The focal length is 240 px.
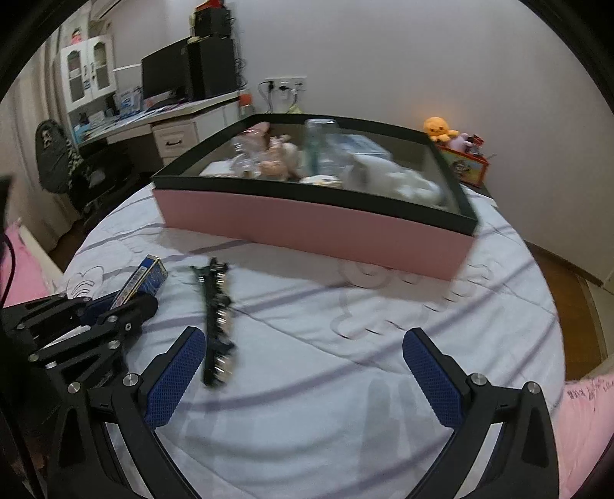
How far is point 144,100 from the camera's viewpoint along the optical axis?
4.041ft

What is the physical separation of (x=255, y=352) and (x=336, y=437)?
66 millimetres

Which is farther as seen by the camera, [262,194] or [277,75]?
[277,75]

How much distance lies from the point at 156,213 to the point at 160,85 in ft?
5.23

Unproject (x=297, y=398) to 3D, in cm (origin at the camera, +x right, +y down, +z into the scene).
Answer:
(-0.3, 7.1, 11.1)

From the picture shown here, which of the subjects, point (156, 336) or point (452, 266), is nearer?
point (156, 336)

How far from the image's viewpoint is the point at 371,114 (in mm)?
1075

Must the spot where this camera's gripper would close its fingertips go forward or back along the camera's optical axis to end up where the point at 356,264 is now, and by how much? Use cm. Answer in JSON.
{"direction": "forward", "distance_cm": 4.6}

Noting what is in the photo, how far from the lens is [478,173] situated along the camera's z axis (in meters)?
0.90

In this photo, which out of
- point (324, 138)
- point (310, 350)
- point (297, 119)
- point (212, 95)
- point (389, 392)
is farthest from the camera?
point (212, 95)

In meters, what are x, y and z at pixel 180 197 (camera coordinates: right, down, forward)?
(-0.105, -0.056, 0.180)

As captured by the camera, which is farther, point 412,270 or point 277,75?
point 277,75

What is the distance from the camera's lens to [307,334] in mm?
137

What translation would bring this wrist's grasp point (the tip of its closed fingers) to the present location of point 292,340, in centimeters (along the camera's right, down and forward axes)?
(-0.6, 0.9, 0.6)

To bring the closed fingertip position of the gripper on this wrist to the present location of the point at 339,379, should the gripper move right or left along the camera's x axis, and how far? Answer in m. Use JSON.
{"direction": "right", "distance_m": 0.019}

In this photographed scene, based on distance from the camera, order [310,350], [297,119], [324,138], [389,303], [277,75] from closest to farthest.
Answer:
[310,350], [389,303], [324,138], [297,119], [277,75]

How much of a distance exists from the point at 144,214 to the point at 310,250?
0.20 meters

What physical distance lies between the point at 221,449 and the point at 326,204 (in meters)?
0.16

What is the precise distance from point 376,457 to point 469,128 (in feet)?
4.83

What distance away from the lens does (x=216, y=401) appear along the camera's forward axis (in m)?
0.11

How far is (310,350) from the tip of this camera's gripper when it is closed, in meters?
0.01

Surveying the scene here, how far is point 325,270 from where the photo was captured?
0.17m

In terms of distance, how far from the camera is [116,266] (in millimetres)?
172

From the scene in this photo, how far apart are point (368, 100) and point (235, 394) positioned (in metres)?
1.37

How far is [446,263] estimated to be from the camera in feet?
0.50

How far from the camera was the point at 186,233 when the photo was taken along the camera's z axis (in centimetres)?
20.4

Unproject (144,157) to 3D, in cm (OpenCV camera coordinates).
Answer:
(-153.7, -102.9, 176.0)
